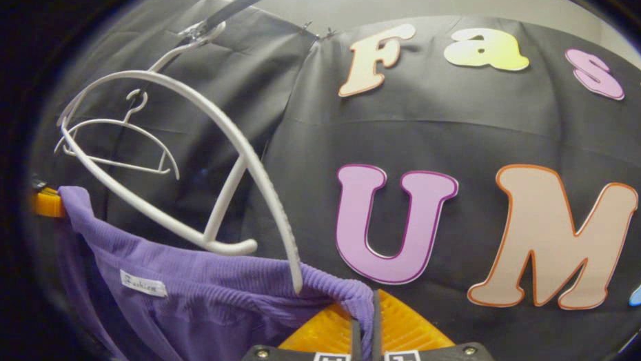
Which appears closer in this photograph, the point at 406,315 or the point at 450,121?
the point at 406,315

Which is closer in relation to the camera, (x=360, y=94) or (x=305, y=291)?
(x=305, y=291)

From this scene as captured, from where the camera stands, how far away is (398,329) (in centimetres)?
7.3

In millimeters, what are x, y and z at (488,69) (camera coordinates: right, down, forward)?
(376, -326, 348)

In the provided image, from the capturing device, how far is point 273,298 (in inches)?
4.76

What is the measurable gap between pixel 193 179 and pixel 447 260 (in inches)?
27.27

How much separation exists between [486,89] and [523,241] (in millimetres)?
374

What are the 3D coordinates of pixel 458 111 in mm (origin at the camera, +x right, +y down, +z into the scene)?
(283, -177, 379)

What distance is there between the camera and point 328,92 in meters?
0.676

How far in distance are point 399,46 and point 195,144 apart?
0.699m

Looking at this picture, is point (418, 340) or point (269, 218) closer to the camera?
point (418, 340)

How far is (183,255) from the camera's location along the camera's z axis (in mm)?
142

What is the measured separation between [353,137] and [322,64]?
456 millimetres

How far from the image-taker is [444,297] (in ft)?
1.001

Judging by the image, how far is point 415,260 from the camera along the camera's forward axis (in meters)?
0.369

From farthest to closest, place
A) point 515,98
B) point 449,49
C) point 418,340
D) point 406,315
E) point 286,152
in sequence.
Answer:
1. point 286,152
2. point 449,49
3. point 515,98
4. point 406,315
5. point 418,340

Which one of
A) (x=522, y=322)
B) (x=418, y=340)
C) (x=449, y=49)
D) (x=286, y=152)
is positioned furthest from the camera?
(x=286, y=152)

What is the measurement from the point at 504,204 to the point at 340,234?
0.371 m

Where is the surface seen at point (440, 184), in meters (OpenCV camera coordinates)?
(0.224, 0.005, 0.369)

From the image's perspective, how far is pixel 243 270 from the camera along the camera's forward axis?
0.131 metres

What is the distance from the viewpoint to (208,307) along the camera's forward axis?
0.126 metres

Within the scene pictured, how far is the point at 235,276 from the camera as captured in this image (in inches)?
5.19

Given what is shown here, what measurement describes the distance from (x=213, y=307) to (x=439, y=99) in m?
0.557
